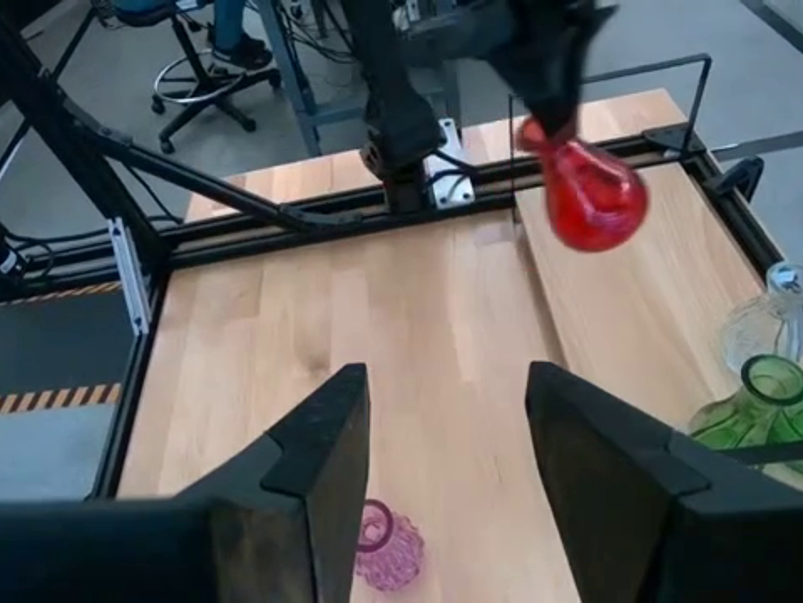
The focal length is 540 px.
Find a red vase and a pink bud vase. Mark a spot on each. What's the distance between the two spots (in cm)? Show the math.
Red vase: pixel (596, 190), depth ~ 36.2 cm
Pink bud vase: pixel (392, 541), depth ~ 39.7 cm
Difference in the image plane ~ 28.6 cm
Depth difference = 39.7 - 36.2 = 3.5 cm
Straight-line distance = sqrt(difference in the image plane**2 + depth difference**2) = sqrt(28.6**2 + 3.5**2) = 28.8 cm
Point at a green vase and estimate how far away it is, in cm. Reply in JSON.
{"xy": [730, 424], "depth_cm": 38.1}
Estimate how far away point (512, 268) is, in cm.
65.3
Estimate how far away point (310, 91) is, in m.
2.136
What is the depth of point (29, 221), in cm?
237.9
